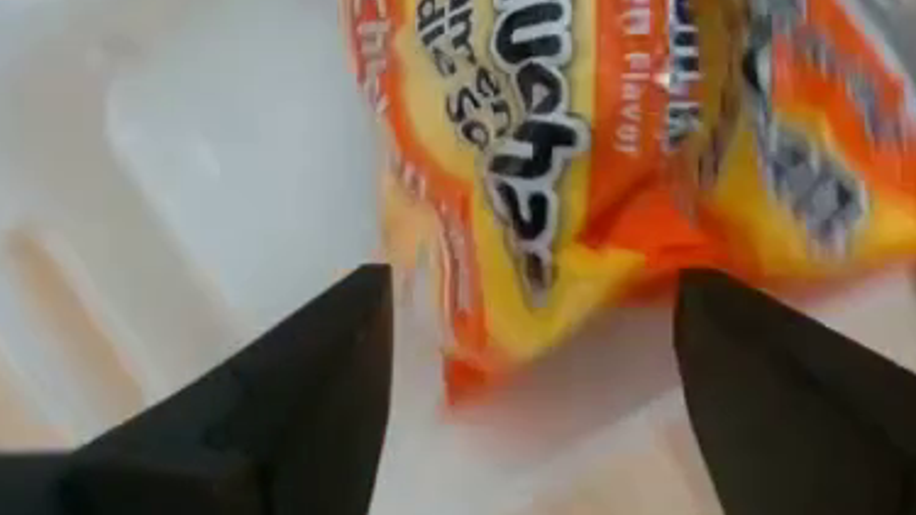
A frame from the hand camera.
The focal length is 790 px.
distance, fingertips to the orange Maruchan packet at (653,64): 3.9 centimetres
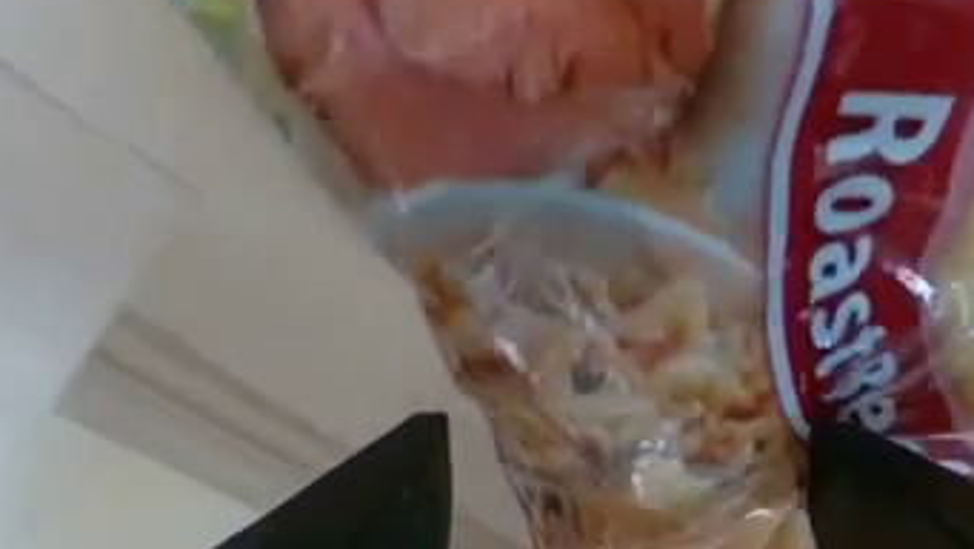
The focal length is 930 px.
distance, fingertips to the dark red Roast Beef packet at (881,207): 4.1 centimetres
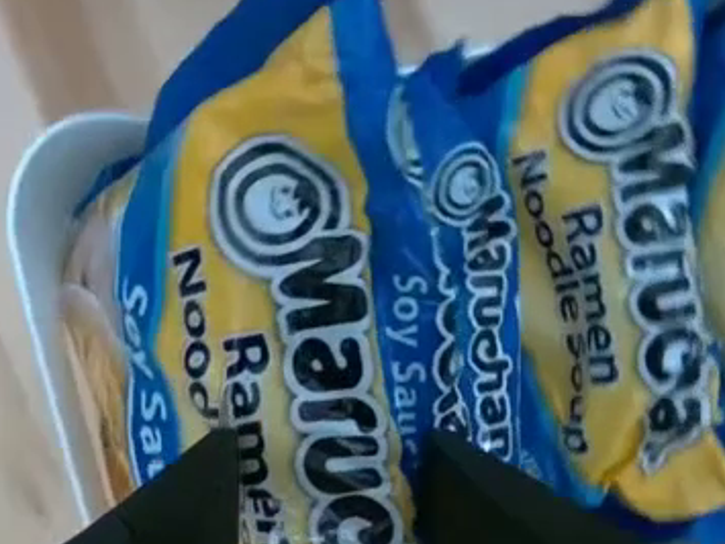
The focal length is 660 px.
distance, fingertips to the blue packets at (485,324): 3.5 centimetres
